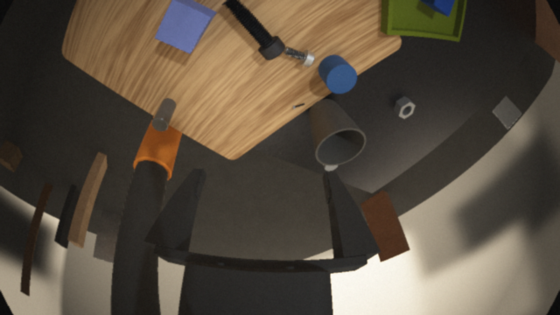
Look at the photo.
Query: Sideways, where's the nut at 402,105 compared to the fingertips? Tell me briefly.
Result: Probably 248 millimetres right.
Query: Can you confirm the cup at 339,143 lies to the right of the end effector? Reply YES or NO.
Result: YES
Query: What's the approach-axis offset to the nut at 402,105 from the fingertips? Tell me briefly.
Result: 202 millimetres from the fingertips.
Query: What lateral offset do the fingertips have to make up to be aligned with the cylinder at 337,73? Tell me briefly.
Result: 86 millimetres right, roughly.
